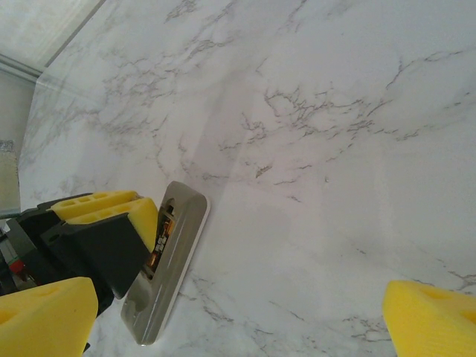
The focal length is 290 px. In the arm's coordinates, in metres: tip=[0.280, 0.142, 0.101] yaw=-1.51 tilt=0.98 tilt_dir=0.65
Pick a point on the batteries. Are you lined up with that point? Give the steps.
Batteries: pixel (159, 242)
Spot straight below the gripper: (345, 288)
Offset right in the picture: about -0.133 m
Offset up in the picture: about 0.033 m
Picture right, in the arm's axes = (cos(yaw), sin(yaw)) = (cos(-1.51), sin(-1.51)) = (0.061, -0.998)
Picture up, in the arm's axes = (-sin(yaw), cos(yaw)) = (0.998, 0.061)
Move = offset right * picture right + offset up * picture up = -0.133 * (0.061, -0.998) + 0.033 * (0.998, 0.061) = (0.025, 0.135) m
Goal = tip + move = (0.280, 0.142) + (0.025, 0.135) = (0.305, 0.277) m
Distance to move = sqrt(0.025^2 + 0.135^2) = 0.137 m
Lined up (within 0.02 m)? 0.137 >= 0.02, so no
